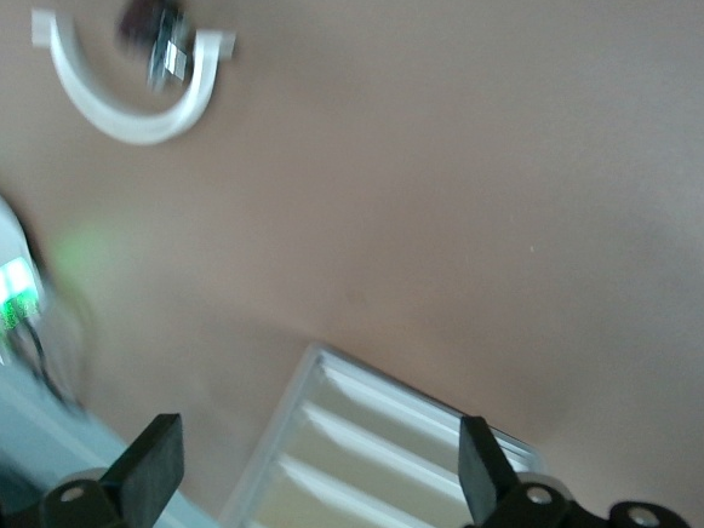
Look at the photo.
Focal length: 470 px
Pixel (91, 311) and pixel (450, 510): which of them is farther from the lens? Pixel (91, 311) is the more distant one.
Depth reading at pixel (116, 194)? Pixel (116, 194) sits about 52.5 cm away.
i need the depth for pixel (64, 101) Roughly 48.7 cm.
Which is nearer in depth, pixel (21, 142) or pixel (471, 164)? Pixel (471, 164) is in front.
